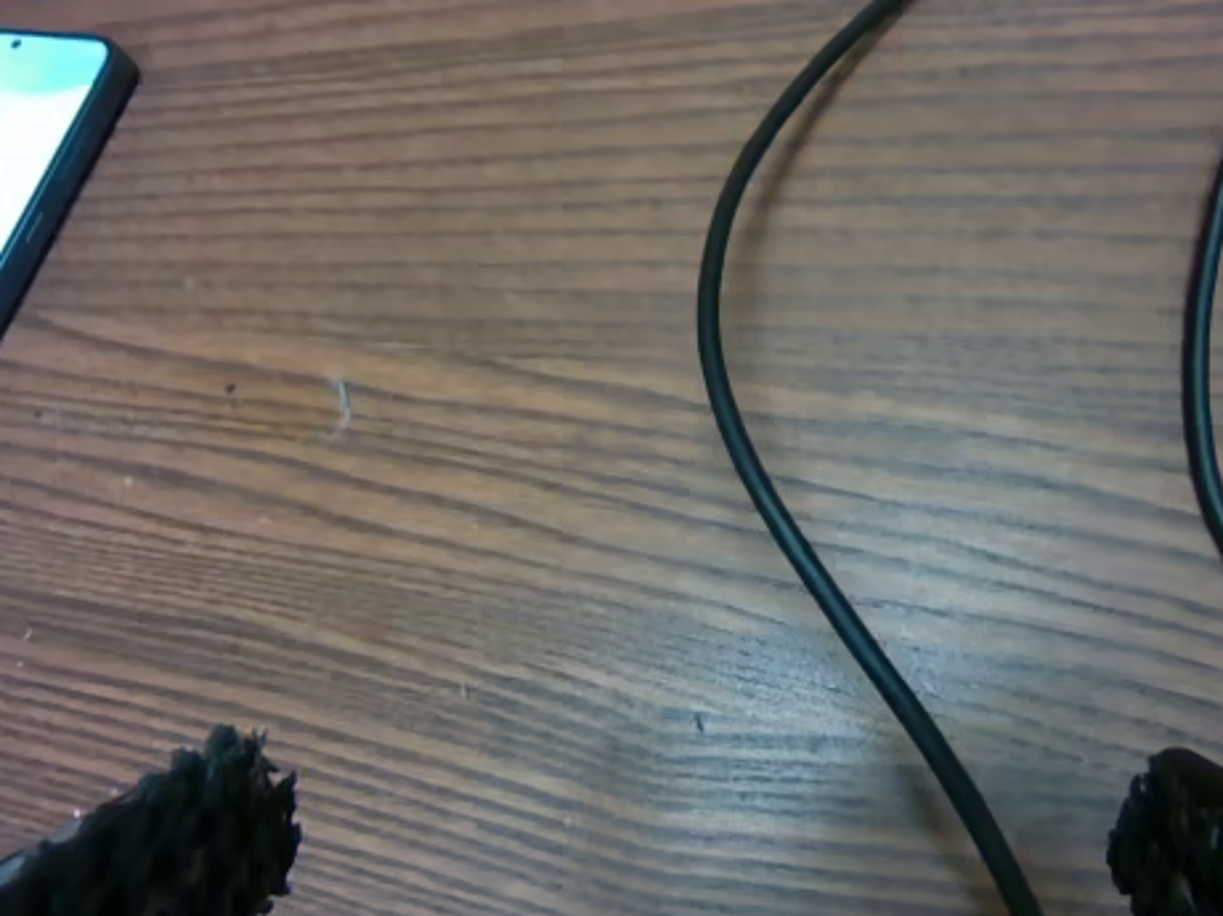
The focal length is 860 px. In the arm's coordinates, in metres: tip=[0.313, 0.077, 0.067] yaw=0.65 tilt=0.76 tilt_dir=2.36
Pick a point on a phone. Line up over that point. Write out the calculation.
Phone: pixel (3, 107)
Where the gripper would land: (776, 780)
Gap right in the image ≈ -0.226 m
Gap up in the image ≈ 0.183 m
Image right, in the arm's axes = (cos(yaw), sin(yaw)) = (cos(0.65), sin(0.65)) = (0.796, 0.605)
Image up, in the arm's axes = (-sin(yaw), cos(yaw)) = (-0.605, 0.796)
Move = gap right * image right + gap up * image up = -0.226 * (0.796, 0.605) + 0.183 * (-0.605, 0.796) = (-0.291, 0.009) m
Target = tip + move = (0.313, 0.077) + (-0.291, 0.009) = (0.022, 0.086) m
Distance to move = sqrt((-0.291)^2 + 0.009^2) = 0.291 m
Lined up before moving (within 0.02 m)? 0.291 >= 0.02, so no
